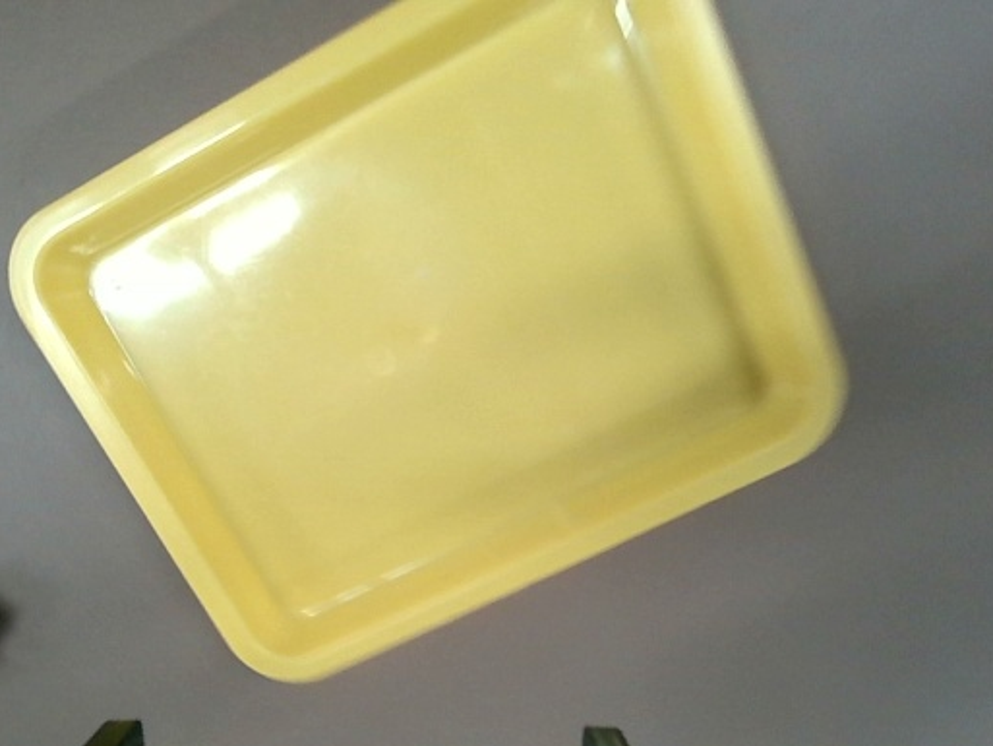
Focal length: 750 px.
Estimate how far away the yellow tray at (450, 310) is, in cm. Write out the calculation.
True size: about 33.5 cm
Opposite edges: (110, 456), (764, 154)
Size in the image = sqrt((764 - 110)^2 + (456 - 154)^2) = 720 px
Depth = focal length * true size / size in the image = 750 * 33.5 / 720 = 34.9 cm
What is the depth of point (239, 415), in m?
0.391
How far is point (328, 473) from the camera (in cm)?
39.9
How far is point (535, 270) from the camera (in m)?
0.369
